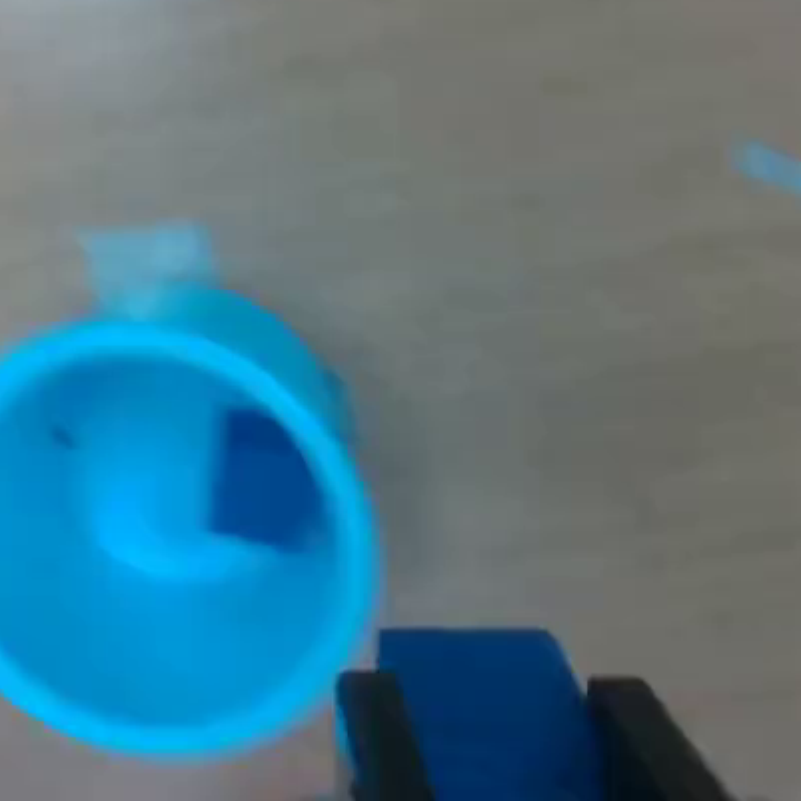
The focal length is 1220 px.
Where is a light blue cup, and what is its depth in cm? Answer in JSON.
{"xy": [156, 632], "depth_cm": 31.3}
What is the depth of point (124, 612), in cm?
31.9
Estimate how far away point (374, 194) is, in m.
0.312
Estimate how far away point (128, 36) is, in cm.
30.6
